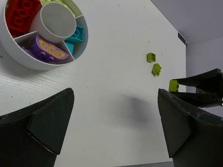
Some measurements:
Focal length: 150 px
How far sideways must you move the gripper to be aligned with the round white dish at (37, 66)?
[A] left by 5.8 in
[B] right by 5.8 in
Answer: A
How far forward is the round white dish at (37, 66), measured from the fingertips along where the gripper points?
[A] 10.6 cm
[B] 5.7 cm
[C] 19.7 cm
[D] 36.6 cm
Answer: A
